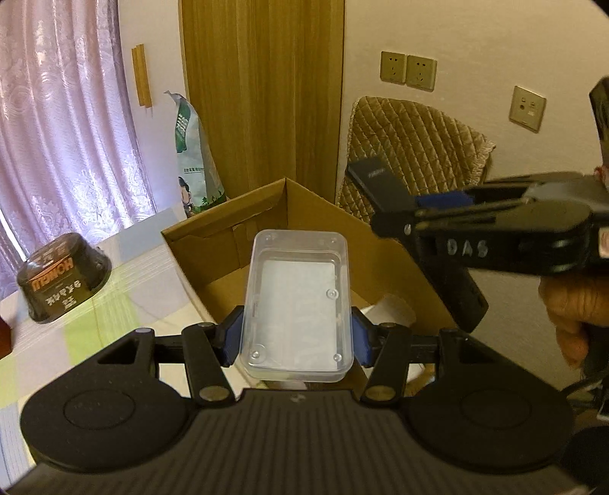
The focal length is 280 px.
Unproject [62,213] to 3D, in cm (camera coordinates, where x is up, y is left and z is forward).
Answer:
(14.6, 116.1, 103.6)

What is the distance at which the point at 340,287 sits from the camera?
163 millimetres

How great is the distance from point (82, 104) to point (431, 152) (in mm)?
1360

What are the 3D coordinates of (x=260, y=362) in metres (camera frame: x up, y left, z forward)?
(-0.058, 0.019, 0.130)

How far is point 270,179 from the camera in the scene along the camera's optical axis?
31.58 inches

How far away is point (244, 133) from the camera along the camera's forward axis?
2.174 feet

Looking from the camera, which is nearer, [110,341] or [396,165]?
[110,341]

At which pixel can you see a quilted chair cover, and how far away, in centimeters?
(415, 152), 66.7 centimeters

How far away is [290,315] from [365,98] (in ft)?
2.468

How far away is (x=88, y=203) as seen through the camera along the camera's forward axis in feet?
3.674

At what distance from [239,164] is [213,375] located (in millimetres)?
688

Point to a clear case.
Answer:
(299, 305)

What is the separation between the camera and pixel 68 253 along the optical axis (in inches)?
14.41

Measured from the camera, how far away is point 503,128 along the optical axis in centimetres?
50.0

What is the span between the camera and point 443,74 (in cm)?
54.9

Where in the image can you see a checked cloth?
(114, 305)

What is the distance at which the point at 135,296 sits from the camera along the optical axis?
41.6cm

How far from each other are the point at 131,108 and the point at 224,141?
2.540 ft

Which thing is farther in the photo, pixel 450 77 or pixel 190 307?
pixel 450 77

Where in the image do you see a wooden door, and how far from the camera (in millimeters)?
(263,95), 637 millimeters

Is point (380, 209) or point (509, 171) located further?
point (509, 171)
